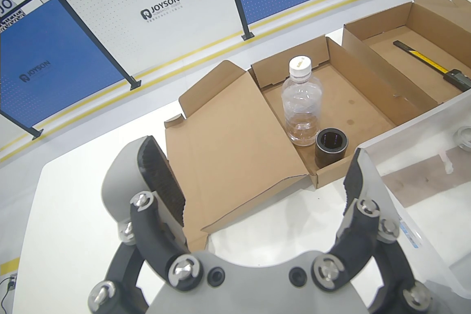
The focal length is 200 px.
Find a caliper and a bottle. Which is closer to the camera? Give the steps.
Caliper: pixel (436, 64), depth ~ 42.8 cm
Bottle: pixel (301, 110), depth ~ 31.3 cm
Comparison: 31.3 < 42.8
Closer to the camera: bottle
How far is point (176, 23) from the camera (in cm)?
200.6
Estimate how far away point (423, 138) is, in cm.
33.8
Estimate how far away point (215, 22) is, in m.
2.118
